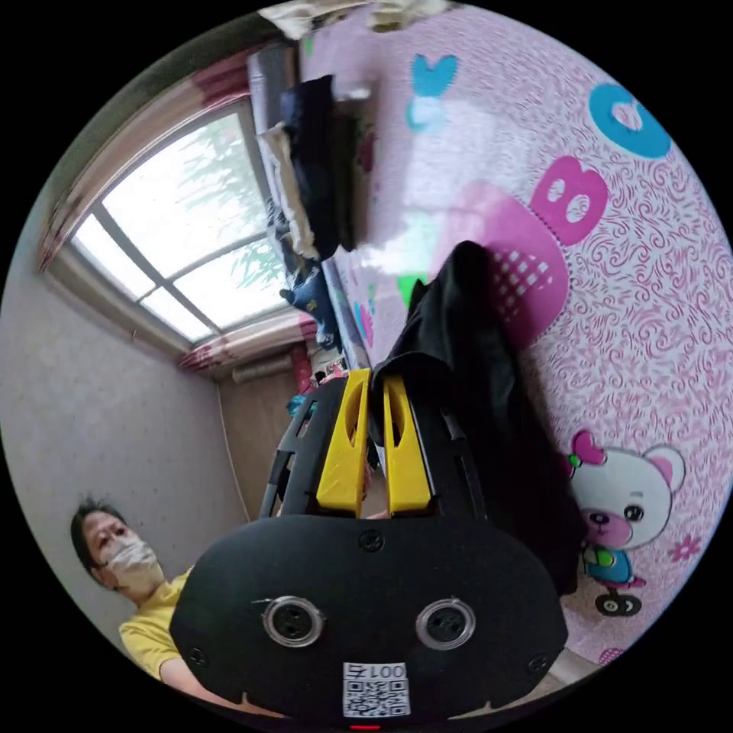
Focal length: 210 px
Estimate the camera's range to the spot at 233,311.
About 227 centimeters
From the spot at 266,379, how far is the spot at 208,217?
About 226 centimeters
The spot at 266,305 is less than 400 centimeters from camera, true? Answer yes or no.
Yes
